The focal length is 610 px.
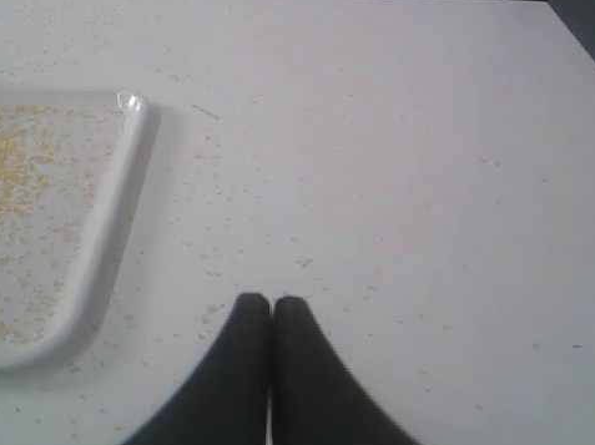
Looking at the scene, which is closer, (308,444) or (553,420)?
(308,444)

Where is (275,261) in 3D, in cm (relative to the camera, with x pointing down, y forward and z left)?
(2.2, 36.2, 1.3)

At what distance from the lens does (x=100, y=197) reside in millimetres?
393

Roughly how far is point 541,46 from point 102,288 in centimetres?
46.4

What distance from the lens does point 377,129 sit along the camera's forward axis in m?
0.471

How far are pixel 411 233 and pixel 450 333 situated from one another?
0.075 m

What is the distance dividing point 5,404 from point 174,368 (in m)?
0.077

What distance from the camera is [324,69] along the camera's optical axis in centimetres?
54.1

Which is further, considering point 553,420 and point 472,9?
point 472,9

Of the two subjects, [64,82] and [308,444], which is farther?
[64,82]

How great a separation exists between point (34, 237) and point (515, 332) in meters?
0.274

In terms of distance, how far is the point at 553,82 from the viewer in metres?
0.535

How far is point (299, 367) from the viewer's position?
92mm

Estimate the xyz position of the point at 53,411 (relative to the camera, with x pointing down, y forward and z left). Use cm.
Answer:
(8.6, 28.8, 11.2)

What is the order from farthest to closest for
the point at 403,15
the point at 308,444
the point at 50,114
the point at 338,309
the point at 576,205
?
the point at 403,15 → the point at 50,114 → the point at 576,205 → the point at 338,309 → the point at 308,444

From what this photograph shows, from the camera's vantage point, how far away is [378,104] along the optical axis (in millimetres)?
498

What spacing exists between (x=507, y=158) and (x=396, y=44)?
19.0 centimetres

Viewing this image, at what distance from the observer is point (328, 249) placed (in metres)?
0.371

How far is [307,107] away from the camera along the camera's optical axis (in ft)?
1.610

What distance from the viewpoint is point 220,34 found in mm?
587

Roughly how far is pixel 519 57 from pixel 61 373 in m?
0.469

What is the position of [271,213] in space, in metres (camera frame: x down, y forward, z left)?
(-0.006, 0.394, 0.017)

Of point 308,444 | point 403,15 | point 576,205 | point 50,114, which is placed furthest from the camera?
point 403,15
